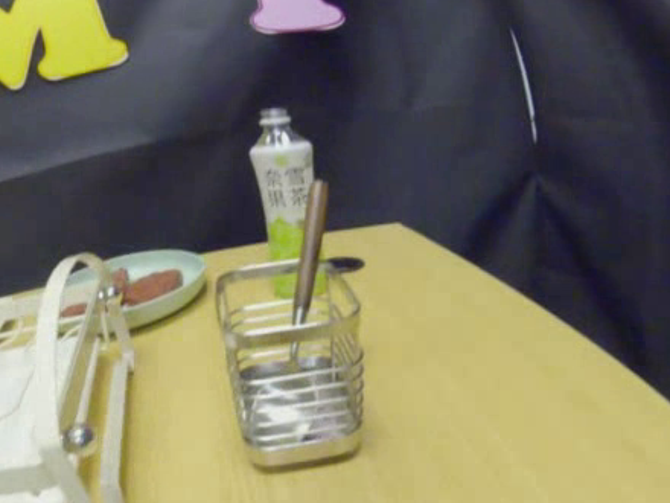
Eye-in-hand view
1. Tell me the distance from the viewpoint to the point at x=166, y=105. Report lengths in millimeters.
708 mm.
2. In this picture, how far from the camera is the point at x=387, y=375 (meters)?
0.348 m.
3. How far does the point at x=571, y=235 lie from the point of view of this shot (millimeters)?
838 mm.
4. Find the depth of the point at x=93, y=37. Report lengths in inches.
25.5 in.
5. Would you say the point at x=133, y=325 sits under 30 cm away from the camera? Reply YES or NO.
NO.
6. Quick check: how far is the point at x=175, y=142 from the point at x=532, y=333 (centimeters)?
58.6 cm.
